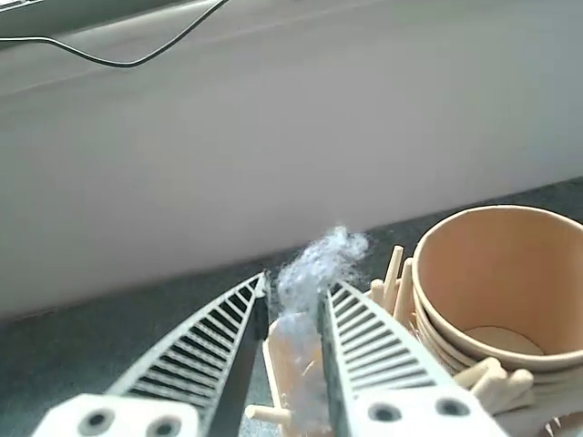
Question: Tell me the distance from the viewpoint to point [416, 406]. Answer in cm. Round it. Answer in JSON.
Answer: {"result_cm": 7}

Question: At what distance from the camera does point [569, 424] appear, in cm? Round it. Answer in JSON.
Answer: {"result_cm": 20}

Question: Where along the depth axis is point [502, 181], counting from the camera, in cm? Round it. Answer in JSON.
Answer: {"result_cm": 45}

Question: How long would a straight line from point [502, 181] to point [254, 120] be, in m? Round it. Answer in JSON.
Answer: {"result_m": 0.28}

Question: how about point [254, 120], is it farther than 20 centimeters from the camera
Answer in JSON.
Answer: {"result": true}

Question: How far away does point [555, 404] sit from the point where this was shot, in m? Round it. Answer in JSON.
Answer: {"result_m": 0.16}

